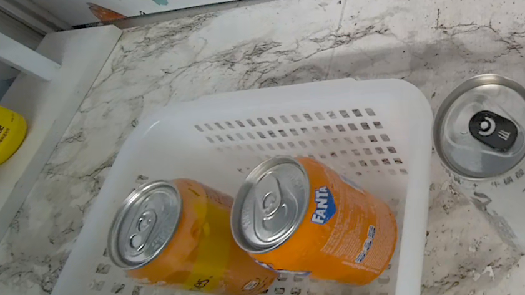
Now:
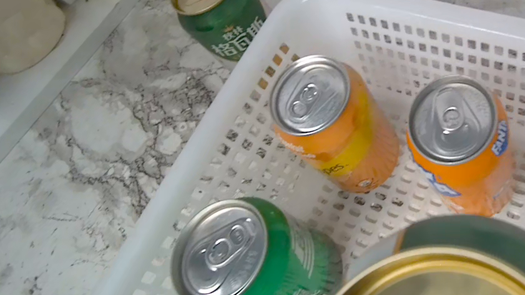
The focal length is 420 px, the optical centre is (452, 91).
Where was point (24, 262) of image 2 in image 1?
out of view
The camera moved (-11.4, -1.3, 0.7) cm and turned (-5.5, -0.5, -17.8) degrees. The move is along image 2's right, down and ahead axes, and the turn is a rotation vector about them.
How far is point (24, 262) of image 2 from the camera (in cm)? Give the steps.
Match in image 1: out of view, so can't triangulate
Depth: about 37.1 cm
